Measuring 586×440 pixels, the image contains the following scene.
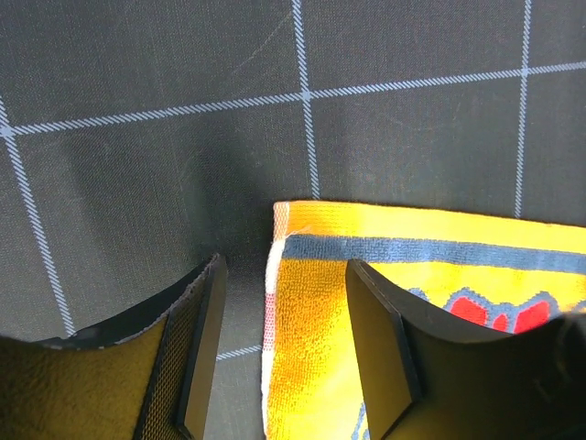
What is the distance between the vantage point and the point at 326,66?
0.142 meters

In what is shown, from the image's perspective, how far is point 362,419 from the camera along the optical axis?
0.181 metres

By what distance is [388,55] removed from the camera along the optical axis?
14.7cm

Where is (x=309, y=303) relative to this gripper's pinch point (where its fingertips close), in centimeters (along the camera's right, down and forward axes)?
(1.1, 1.9, 1.4)

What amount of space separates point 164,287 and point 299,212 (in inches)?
2.55

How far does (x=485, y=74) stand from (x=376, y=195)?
0.072 m

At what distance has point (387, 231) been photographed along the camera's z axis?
0.165 m

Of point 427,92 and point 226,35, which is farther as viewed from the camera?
point 427,92

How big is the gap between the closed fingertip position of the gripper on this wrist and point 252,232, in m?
0.020

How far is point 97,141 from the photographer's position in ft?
0.429

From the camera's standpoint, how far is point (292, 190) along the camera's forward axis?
151mm

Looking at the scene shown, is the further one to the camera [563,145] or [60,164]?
[563,145]

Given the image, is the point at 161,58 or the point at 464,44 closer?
the point at 161,58

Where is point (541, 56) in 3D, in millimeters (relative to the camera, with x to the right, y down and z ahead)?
(113, -75, 162)

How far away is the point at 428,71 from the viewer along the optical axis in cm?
15.2

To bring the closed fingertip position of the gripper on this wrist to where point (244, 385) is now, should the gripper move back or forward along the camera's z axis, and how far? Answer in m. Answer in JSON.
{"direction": "forward", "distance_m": 0.019}

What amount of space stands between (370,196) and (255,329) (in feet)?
0.259

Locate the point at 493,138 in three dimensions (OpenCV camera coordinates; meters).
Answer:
(0.094, -0.039, 0.167)

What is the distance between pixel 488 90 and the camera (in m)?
0.160

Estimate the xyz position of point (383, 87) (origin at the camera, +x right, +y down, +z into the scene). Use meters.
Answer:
(0.037, -0.056, 0.149)

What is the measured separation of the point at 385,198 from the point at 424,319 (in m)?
0.087

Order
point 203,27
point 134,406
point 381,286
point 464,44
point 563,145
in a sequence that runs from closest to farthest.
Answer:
1. point 134,406
2. point 381,286
3. point 203,27
4. point 464,44
5. point 563,145

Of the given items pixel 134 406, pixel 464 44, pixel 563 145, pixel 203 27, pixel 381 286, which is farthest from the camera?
pixel 563 145

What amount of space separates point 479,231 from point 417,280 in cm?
3.9

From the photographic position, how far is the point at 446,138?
161 mm

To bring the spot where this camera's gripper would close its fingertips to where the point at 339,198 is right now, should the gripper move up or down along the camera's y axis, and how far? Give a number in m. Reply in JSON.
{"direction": "up", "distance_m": 0.028}

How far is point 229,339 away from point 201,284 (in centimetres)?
5.6
